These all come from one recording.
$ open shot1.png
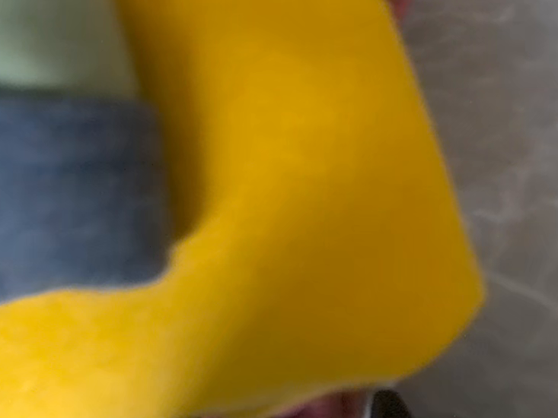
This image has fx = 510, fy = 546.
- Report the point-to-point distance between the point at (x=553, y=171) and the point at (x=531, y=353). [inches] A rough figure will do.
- Around 1 inch.
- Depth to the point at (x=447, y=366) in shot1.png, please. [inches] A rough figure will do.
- Around 4 inches.
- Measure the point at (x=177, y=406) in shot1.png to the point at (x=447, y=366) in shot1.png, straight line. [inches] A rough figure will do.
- Around 2 inches.
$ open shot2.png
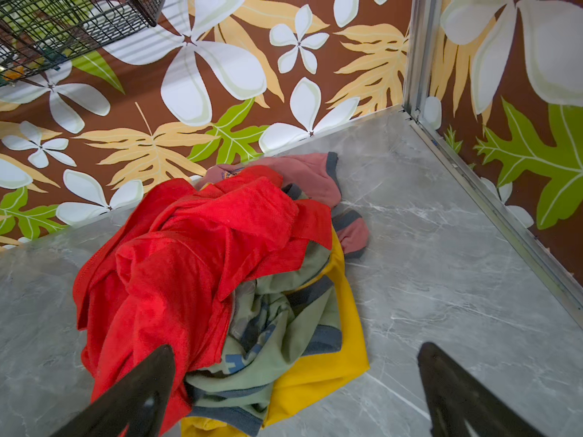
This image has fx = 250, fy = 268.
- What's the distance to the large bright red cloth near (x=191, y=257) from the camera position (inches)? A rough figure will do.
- Around 8 inches.
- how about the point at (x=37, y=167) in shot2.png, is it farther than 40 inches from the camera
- No.
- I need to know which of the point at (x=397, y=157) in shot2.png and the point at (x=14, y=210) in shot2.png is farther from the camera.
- The point at (x=14, y=210) in shot2.png.
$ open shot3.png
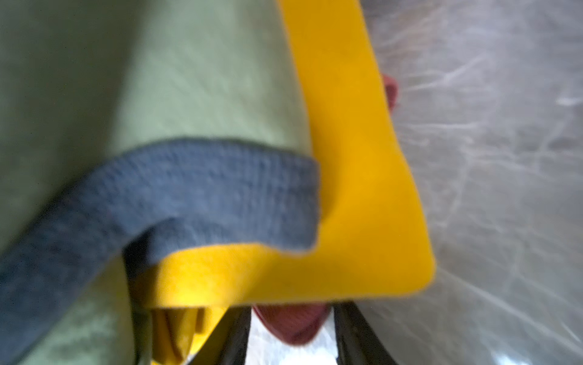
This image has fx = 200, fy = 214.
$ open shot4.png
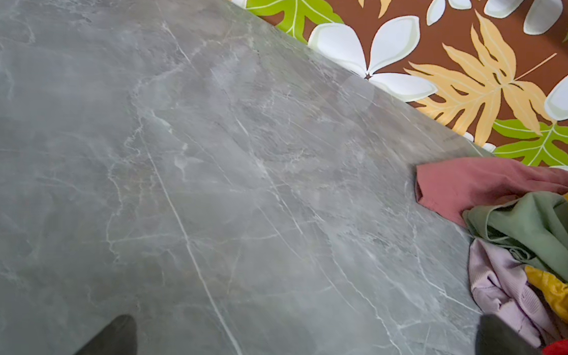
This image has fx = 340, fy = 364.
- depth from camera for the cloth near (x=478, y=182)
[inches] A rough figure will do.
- Around 17 inches.
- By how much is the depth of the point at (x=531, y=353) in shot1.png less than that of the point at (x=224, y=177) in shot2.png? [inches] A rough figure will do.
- 13 inches.
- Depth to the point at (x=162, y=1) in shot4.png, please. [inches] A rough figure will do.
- Around 16 inches.
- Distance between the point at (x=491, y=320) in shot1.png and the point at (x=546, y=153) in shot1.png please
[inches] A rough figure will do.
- Around 1 inch.
